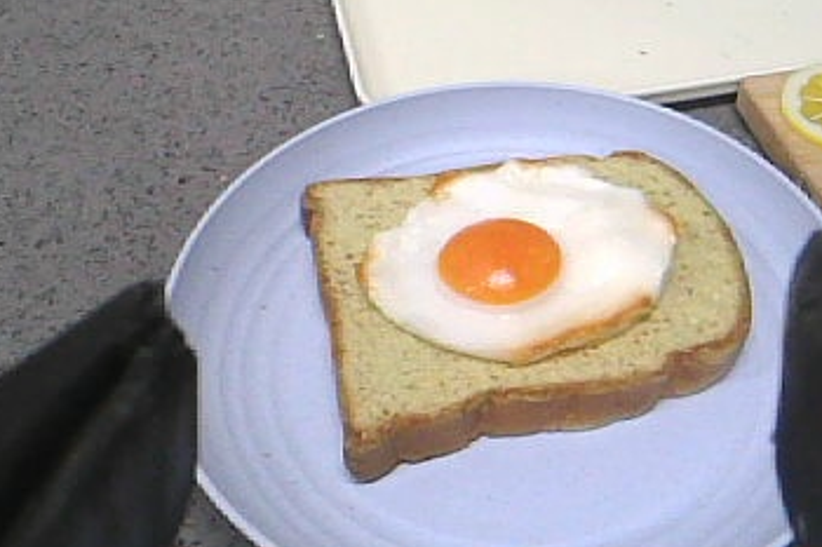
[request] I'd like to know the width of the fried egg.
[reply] 8.8 cm
